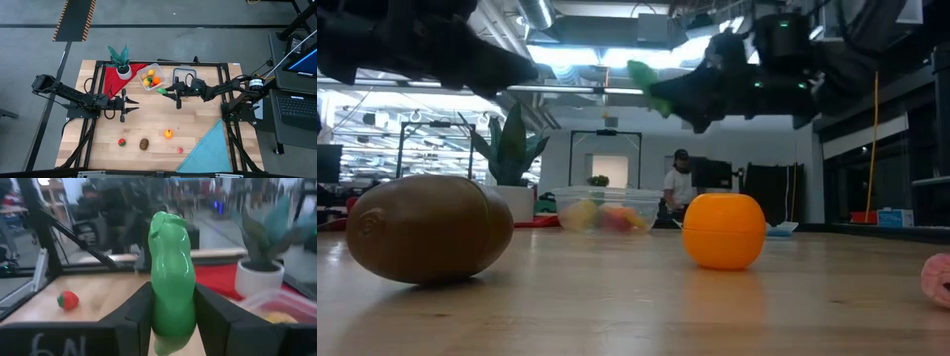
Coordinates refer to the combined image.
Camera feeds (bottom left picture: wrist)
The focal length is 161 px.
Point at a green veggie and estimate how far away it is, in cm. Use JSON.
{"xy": [170, 277], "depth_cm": 9.0}
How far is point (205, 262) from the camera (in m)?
0.57
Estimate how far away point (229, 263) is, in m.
0.56
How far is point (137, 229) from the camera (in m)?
0.29
